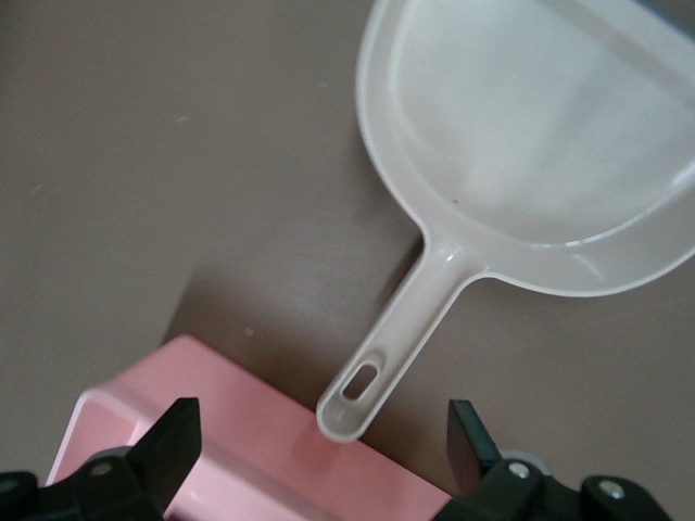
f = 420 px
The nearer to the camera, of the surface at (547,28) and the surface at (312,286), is the surface at (547,28).
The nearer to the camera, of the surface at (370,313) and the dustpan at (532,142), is the dustpan at (532,142).
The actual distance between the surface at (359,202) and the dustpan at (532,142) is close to 117 mm.
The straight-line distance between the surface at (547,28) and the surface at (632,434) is 290 mm.
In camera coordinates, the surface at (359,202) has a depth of 294 mm.
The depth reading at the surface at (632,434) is 313 mm.
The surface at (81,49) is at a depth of 293 mm.
